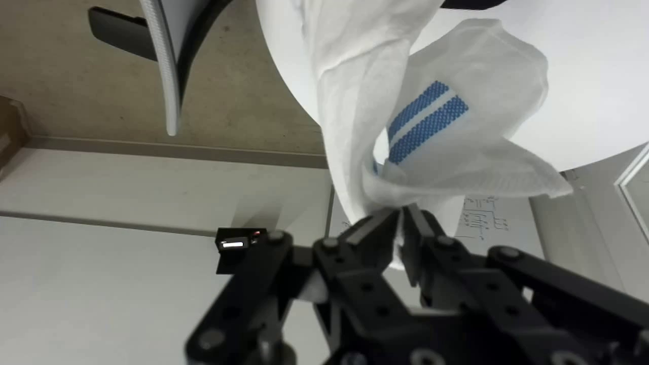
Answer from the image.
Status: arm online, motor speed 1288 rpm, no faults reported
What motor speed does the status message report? 1288 rpm
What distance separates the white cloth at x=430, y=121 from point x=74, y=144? 2.34 m
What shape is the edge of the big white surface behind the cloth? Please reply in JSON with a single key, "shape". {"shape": "curved"}
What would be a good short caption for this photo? Robot gripper holding a striped cloth
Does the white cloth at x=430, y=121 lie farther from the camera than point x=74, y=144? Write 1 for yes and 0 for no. 0
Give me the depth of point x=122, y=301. 1.43 m
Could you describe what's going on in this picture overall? A black robotic gripper is holding up a piece of thin white fabric with blue stripes in front of a white surface with a curved edge. Behind it are a plain floor, pale walls, part of a chair-like object and a small black device. Some dark handwriting or sketching is visible on a white surface in the background.
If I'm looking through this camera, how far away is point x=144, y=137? 2.01 m
